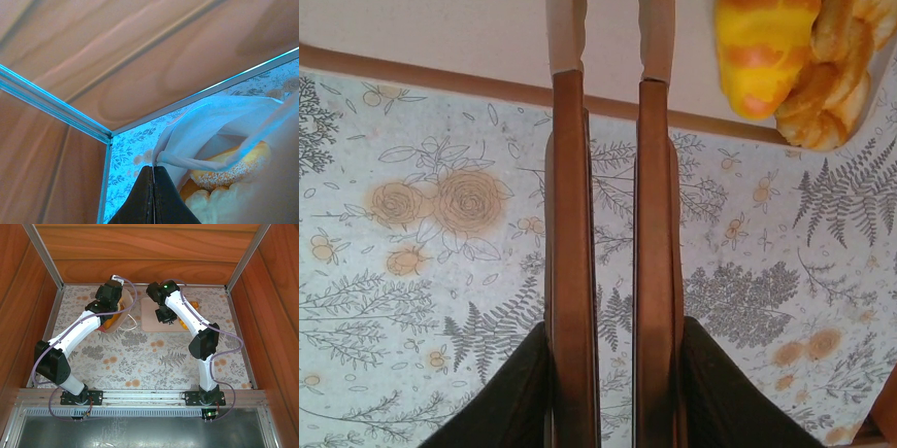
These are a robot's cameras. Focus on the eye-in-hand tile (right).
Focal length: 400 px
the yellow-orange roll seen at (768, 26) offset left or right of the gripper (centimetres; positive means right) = 9
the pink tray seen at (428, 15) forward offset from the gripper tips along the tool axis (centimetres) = 16
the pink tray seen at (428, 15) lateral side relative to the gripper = left
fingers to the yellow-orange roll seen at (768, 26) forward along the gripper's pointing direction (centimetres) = 17
